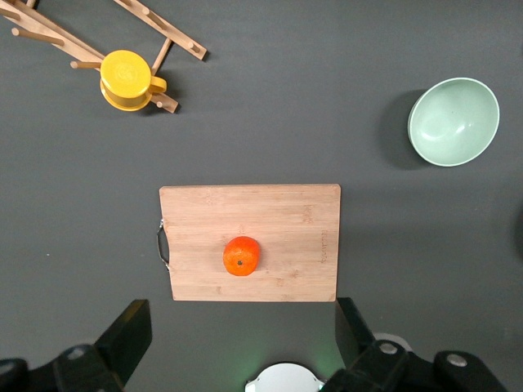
Would someone be mistaken to describe the orange at (242, 249) as bigger than the cutting board at (292, 220)? Answer: yes
Scanned at equal distance, which of the orange at (242, 249) or the cutting board at (292, 220) would fill more pixels of a time-of-flight sensor's image? Answer: the cutting board
